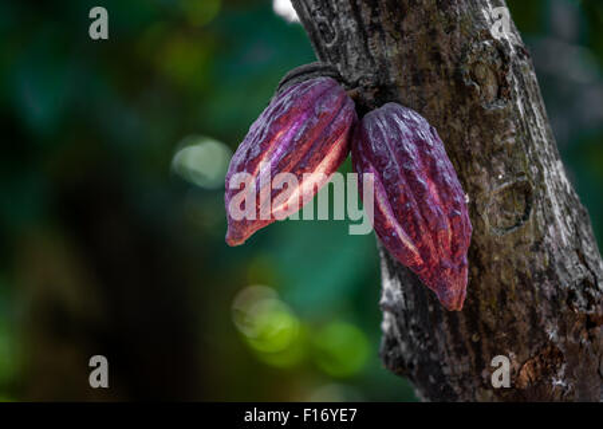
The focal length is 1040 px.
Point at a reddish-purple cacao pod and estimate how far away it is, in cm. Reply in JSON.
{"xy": [417, 197], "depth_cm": 82.5}
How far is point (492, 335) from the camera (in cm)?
93.9
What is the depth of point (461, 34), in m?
0.885
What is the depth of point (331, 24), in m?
0.921
